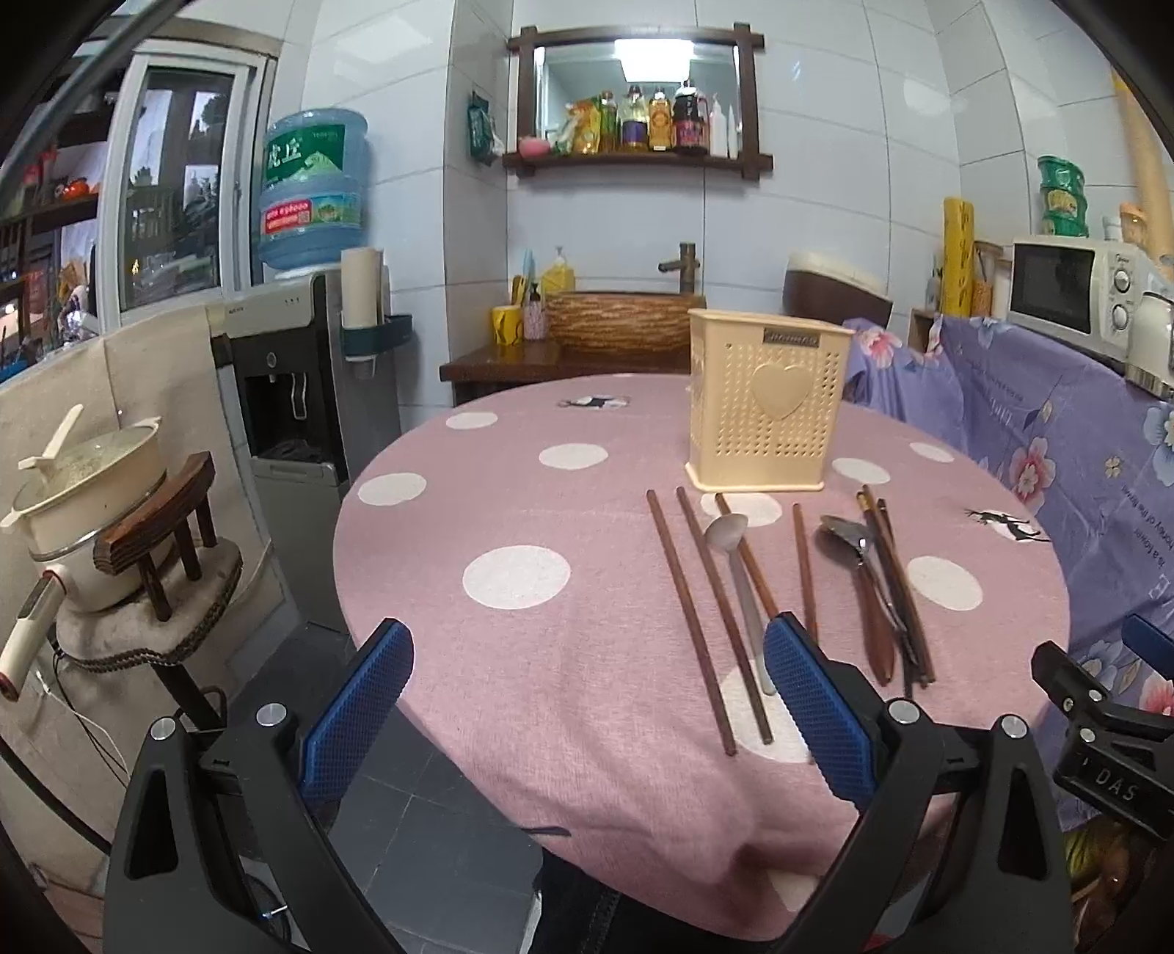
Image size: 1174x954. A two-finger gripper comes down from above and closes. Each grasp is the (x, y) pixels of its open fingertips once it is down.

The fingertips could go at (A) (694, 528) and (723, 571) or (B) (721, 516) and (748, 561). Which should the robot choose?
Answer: B

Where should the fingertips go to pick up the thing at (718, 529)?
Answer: [[719, 511], [739, 569]]

